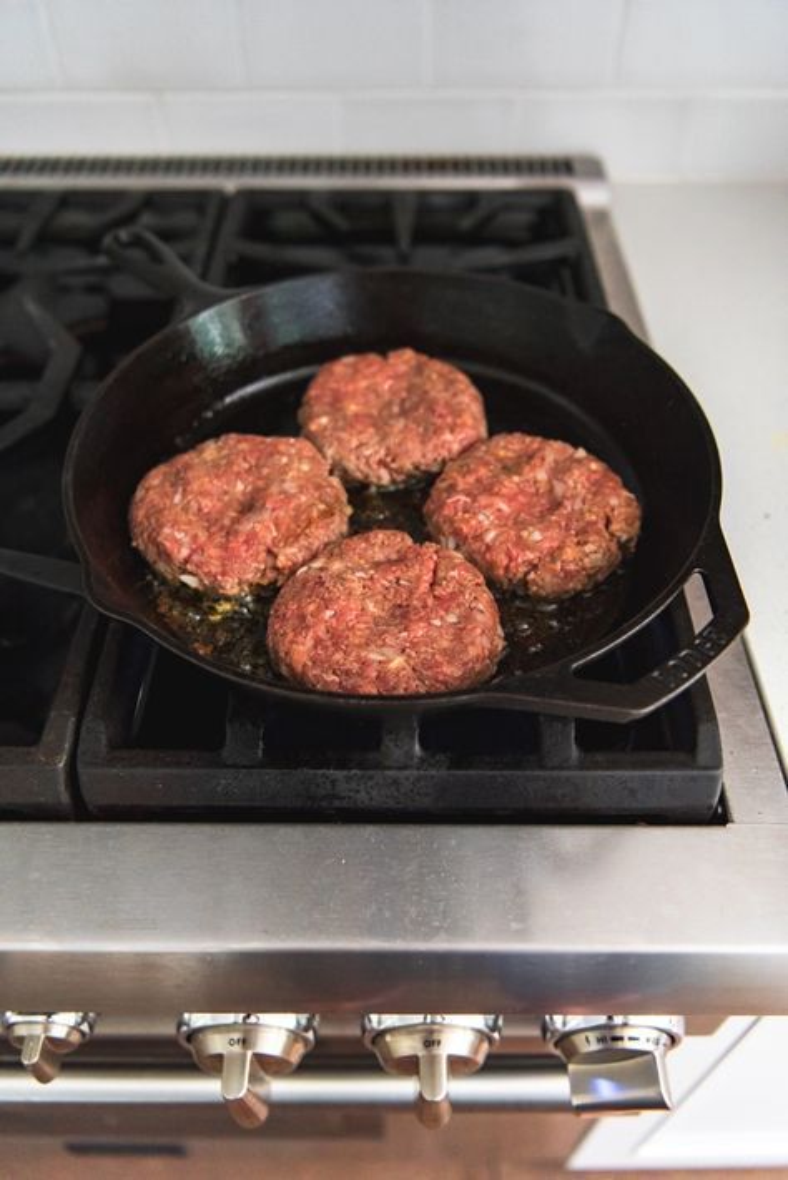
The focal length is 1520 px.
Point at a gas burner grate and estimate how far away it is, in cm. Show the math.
Position in the image: (383, 752)
Opposite edges: (78, 747), (717, 762)
Size in pixels = sqrt((717 - 78)^2 + (762 - 747)^2) = 639 px
True size: about 26.6 cm
Distance from the camera = focal length * true size / size in pixels = 1520 * 26.6 / 639 = 63.3 cm
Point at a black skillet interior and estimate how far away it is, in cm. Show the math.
Position in the image: (439, 321)
Opposite edges: (75, 441), (709, 441)
Size in pixels = 709 - 75 = 634 px
True size: about 34.0 cm
Distance from the camera = focal length * true size / size in pixels = 1520 * 34.0 / 634 = 81.5 cm
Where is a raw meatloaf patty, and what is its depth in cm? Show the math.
Position in the image: (386, 619)
Opposite edges: (270, 619), (499, 620)
Size in pixels = sqrt((499 - 270)^2 + (620 - 619)^2) = 229 px
True size: about 10.3 cm
Distance from the camera = focal length * true size / size in pixels = 1520 * 10.3 / 229 = 68.4 cm
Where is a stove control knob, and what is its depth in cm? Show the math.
Position in the image: (615, 1061)
Opposite edges: (546, 1039), (665, 1072)
Size in pixels = sqrt((665 - 546)^2 + (1072 - 1039)^2) = 123 px
True size: about 5.3 cm
Distance from the camera = focal length * true size / size in pixels = 1520 * 5.3 / 123 = 65.5 cm
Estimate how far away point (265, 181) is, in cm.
97.9
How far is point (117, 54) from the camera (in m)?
0.951
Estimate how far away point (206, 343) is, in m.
0.831
